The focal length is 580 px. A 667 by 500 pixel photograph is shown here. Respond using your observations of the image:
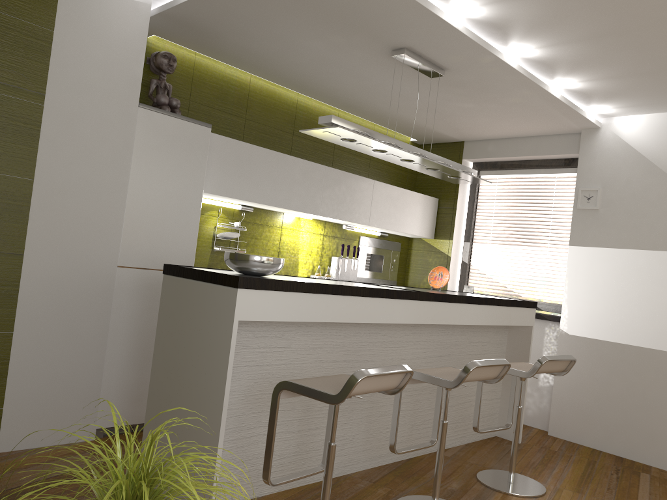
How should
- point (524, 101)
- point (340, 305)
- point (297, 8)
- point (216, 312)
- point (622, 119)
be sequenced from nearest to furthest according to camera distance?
point (216, 312) < point (340, 305) < point (297, 8) < point (524, 101) < point (622, 119)

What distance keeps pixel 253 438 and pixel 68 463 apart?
1061 mm

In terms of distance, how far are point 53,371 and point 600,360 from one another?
4.06 m

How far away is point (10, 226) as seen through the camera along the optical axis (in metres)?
3.10

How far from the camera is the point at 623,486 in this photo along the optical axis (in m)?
3.86

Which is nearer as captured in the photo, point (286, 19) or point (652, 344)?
point (286, 19)

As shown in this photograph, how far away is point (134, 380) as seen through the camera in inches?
145

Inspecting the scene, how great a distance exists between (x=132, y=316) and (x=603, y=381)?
145 inches

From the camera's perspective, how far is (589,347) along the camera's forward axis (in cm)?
481

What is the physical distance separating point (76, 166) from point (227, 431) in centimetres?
175

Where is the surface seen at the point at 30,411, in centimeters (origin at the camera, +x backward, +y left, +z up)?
(-324, 170, -91)

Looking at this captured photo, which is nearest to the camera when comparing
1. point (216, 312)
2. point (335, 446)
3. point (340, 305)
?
point (335, 446)

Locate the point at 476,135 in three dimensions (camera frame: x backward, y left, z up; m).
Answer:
(-5.67, -1.40, 1.13)

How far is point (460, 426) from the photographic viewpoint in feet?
14.2

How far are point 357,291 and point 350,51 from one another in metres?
1.73

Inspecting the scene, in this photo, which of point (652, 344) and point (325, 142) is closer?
point (652, 344)

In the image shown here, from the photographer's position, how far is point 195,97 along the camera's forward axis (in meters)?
4.37

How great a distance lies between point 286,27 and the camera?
3.59 meters

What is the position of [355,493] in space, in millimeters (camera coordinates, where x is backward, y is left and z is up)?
(-3172, -123, -1339)

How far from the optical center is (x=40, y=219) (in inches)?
126

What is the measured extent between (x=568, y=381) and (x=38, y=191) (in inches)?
168

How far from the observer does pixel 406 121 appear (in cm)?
548

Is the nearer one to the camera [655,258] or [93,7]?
[93,7]
